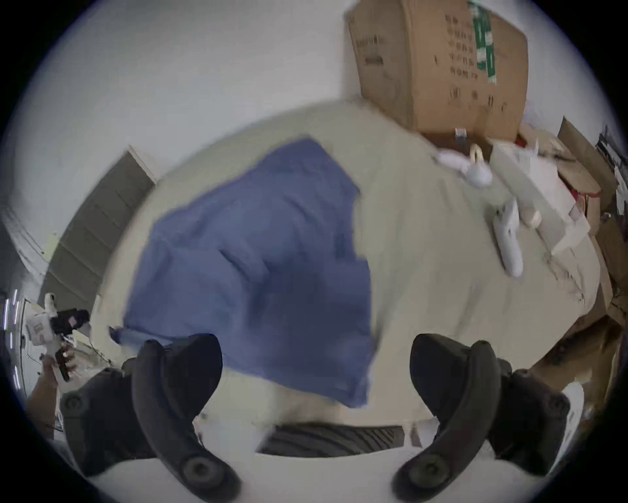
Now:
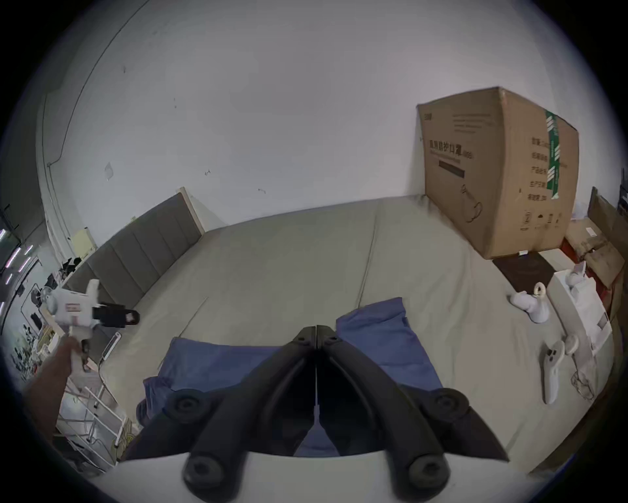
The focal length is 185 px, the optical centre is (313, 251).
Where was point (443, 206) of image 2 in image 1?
[375, 99]
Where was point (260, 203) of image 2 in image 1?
[200, 134]
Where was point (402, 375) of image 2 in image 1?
[302, 218]
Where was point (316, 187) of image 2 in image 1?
[249, 104]
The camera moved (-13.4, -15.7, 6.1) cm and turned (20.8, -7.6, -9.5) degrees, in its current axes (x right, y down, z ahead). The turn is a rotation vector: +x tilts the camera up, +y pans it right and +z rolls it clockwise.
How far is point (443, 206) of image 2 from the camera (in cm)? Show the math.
Match in image 1: (375, 99)
Lens distortion: too large to triangulate
Depth ≈ 68.6 cm
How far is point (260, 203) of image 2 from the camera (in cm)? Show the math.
Match in image 1: (200, 134)
Lens distortion: too large to triangulate
Depth ≈ 109.0 cm
